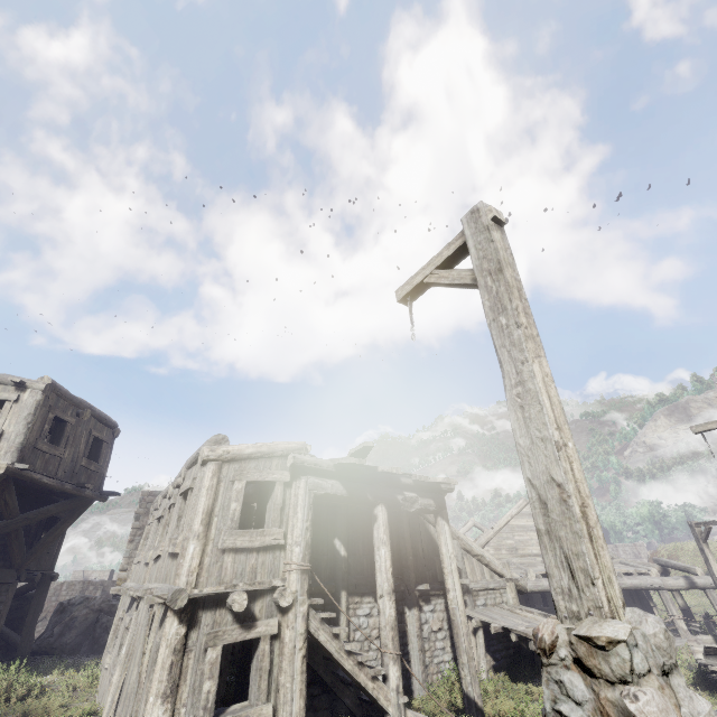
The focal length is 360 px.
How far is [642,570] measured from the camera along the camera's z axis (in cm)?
1756

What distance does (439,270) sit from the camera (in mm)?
4137

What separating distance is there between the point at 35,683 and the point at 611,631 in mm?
17008

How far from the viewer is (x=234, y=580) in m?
6.97

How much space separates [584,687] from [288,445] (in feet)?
24.7

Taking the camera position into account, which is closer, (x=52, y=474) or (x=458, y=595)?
(x=458, y=595)

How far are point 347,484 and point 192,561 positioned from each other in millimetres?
3722

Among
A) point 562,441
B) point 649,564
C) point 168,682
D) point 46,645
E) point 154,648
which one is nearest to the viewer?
point 562,441

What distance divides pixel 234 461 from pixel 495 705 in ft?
29.6

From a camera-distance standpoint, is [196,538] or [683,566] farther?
[683,566]

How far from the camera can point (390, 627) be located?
7.96 m

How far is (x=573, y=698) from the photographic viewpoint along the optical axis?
6.11ft

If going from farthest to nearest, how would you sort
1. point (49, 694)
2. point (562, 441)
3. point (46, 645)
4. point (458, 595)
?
point (46, 645) → point (49, 694) → point (458, 595) → point (562, 441)

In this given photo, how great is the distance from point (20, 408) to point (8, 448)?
136 centimetres

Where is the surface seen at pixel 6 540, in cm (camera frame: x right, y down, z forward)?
(-1265, 653, 1287)

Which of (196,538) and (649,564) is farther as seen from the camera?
(649,564)

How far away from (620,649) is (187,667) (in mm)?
7012

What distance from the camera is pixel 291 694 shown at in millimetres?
6422

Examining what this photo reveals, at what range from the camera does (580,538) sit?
213 centimetres

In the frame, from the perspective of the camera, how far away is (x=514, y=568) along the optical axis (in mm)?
17734

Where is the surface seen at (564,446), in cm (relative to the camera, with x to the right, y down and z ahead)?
(142, 61, 248)

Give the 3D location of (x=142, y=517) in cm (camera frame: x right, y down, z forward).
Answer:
(-1459, 1072, 2425)

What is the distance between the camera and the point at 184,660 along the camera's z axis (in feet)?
19.8
